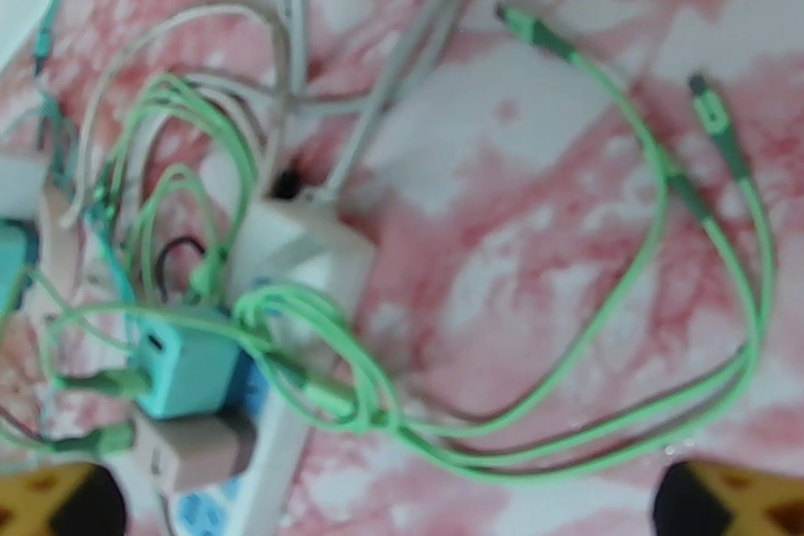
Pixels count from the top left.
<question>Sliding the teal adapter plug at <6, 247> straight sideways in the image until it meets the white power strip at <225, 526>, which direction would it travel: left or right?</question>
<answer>Right.</answer>
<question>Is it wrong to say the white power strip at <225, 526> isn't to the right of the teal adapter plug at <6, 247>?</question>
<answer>Yes.</answer>
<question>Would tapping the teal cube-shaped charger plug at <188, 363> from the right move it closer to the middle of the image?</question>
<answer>No.</answer>
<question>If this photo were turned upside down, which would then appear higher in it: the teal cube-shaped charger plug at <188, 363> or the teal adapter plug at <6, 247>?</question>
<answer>The teal cube-shaped charger plug.</answer>
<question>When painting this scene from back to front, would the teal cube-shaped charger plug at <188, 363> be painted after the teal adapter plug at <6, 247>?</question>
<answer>Yes.</answer>
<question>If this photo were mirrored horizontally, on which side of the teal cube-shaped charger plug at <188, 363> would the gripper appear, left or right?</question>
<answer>Left.</answer>
